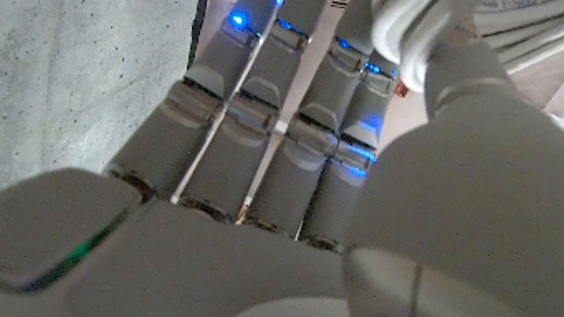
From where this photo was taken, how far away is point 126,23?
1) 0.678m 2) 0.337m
1
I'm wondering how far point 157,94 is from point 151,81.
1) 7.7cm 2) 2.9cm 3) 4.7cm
1
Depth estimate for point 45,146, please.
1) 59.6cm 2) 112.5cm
1
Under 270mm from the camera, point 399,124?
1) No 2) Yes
1
